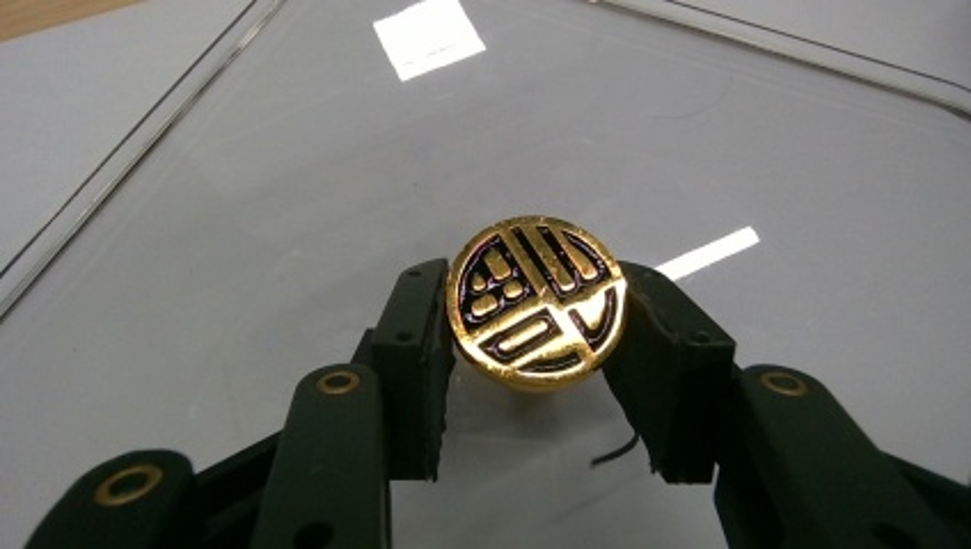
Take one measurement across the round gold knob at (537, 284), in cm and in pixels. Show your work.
True size ≈ 3.2 cm
Edge pixels: (537, 216), (537, 390)
Size in the image = 390 − 216 = 174 px
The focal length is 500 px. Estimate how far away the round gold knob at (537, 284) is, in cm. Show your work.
Distance from the camera = focal length × true size ÷ size in the image = 500 × 3.2 ÷ 174 = 9.2 cm
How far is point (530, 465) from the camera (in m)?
0.115
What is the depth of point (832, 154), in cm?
14.7
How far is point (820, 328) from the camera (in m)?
0.125
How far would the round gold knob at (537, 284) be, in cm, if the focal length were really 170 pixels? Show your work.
Distance from the camera = focal length × true size ÷ size in the image = 170 × 3.2 ÷ 174 = 3.1 cm
